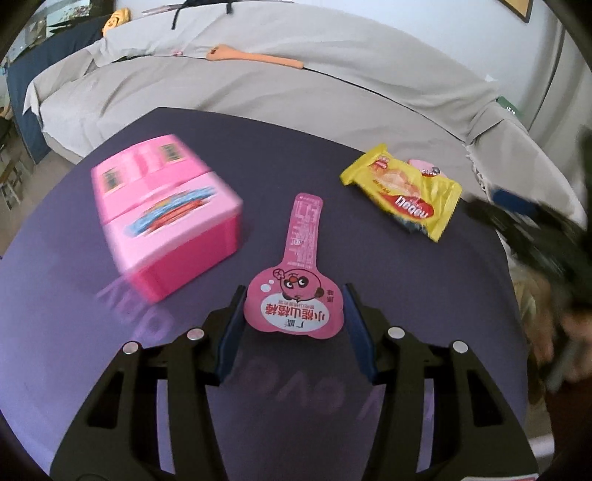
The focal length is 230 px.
From the lens, pixel (x=286, y=43) is about 62.0 centimeters away.
From where the picture was taken, pixel (x=474, y=333) is about 14.3 centimeters away.
The camera's distance to pixel (x=234, y=419) comes out to 8.8 centimeters.
Pixel (x=417, y=274) sits 17.3 centimeters from the camera.
As far as I can tell, pixel (x=345, y=300) is 10.8 centimeters from the camera.
